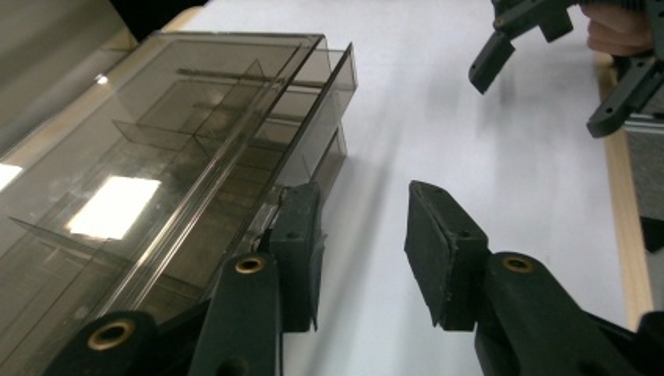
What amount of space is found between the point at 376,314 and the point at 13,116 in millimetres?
2043

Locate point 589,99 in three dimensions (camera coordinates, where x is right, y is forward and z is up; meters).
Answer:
(0.216, 0.283, 0.075)

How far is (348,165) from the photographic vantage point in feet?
0.896

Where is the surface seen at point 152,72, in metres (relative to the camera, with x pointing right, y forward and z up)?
(-0.123, 0.231, 0.079)

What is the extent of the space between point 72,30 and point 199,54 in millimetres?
1957

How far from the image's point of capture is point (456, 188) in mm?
246

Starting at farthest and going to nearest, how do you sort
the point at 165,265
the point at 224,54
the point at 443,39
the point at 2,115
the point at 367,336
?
1. the point at 2,115
2. the point at 443,39
3. the point at 224,54
4. the point at 367,336
5. the point at 165,265

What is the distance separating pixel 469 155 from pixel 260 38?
0.173m

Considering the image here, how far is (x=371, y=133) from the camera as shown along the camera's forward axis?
0.291 meters

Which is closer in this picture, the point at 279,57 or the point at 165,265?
the point at 165,265

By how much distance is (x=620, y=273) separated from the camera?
19.5cm

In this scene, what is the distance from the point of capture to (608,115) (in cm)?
18.5

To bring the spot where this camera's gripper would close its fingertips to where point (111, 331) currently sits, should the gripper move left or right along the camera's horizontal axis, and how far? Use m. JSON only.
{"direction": "left", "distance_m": 0.047}

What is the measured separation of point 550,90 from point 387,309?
244 millimetres

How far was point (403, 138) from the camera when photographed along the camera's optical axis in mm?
283

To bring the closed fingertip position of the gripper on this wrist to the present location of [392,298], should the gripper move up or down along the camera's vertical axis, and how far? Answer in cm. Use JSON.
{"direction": "down", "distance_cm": 5.9}

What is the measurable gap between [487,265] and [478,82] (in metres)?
0.217

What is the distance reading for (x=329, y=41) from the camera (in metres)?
0.392

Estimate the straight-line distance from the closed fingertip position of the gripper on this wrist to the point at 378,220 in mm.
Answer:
128

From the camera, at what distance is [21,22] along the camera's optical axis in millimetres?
1466

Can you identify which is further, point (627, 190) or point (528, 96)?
point (528, 96)

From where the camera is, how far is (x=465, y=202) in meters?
0.237

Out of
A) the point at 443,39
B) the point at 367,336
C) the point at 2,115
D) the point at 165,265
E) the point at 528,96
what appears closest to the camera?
the point at 165,265

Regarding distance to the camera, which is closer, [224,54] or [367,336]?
[367,336]

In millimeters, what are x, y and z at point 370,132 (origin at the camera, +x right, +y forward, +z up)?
(33, 292, 48)

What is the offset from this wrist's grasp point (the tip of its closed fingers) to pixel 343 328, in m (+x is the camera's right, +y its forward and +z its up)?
(-0.003, 0.083, -0.074)

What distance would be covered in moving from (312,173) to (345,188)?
0.048 m
